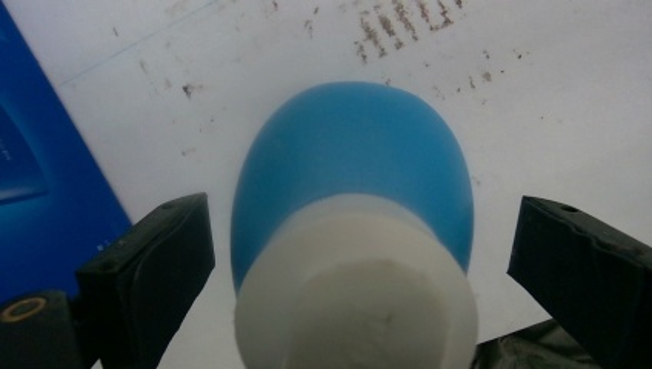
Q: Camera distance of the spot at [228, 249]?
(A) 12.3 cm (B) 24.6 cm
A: B
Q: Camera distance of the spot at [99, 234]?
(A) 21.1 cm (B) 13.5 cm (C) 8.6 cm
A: A
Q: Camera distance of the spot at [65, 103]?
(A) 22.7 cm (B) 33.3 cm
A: A
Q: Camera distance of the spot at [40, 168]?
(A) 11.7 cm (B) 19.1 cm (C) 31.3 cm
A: B
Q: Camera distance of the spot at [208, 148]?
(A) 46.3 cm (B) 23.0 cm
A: B
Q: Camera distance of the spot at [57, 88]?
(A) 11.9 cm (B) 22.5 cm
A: B
